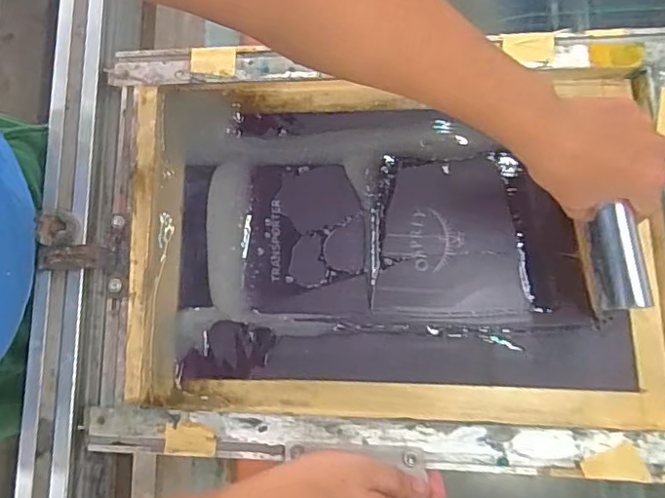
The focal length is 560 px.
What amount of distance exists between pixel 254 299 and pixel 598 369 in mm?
312

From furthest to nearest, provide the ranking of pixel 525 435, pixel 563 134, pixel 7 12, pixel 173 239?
pixel 7 12 → pixel 173 239 → pixel 525 435 → pixel 563 134

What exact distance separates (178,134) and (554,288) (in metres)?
0.39

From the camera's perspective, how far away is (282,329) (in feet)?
1.79

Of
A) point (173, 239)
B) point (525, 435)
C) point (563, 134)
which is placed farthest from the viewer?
point (173, 239)

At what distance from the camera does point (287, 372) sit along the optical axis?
0.54 m

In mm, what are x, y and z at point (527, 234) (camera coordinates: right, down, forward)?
(178, -16, 551)

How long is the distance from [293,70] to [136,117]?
0.17m

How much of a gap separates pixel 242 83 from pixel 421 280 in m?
0.27

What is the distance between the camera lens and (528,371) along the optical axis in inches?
21.21

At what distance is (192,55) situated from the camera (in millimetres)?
555

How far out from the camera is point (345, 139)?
1.858ft

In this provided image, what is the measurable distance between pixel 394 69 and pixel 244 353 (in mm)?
317

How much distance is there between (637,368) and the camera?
1.745ft

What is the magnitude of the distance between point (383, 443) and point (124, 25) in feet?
1.69

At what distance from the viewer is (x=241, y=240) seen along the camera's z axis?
1.834 ft

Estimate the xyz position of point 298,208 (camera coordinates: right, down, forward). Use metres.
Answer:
(-0.036, -0.042, 0.563)

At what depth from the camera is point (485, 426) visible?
1.675 feet

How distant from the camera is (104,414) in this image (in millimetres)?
515

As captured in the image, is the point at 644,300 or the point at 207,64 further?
the point at 207,64

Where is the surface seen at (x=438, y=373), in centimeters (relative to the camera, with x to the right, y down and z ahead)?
(9.3, 11.2, 53.8)

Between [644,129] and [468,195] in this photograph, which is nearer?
[644,129]

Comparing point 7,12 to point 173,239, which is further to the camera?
point 7,12
